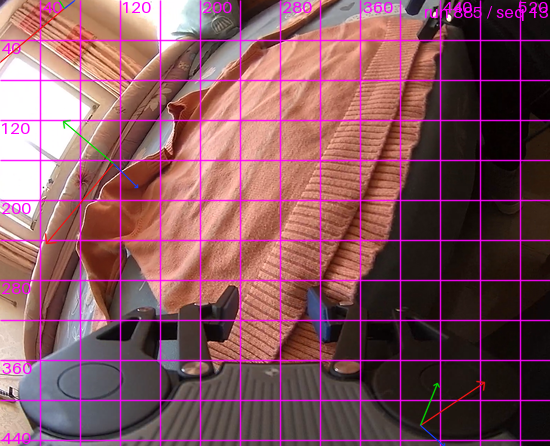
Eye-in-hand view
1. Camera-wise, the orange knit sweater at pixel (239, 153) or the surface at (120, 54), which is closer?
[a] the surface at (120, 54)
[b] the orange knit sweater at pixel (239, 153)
[b]
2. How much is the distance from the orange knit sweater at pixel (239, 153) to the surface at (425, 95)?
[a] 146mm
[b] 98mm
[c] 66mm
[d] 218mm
[d]
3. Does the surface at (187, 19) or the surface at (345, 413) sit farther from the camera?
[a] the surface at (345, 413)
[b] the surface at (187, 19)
[b]
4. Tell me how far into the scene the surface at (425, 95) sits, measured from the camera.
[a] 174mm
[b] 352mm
[a]
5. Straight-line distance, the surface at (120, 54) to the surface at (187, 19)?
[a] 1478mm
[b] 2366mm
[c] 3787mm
[a]
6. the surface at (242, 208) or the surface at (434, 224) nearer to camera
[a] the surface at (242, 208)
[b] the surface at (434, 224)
[b]
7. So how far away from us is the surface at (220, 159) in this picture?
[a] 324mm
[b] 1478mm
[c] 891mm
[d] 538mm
[a]
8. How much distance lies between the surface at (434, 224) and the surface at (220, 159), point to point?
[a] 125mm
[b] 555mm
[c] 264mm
[c]
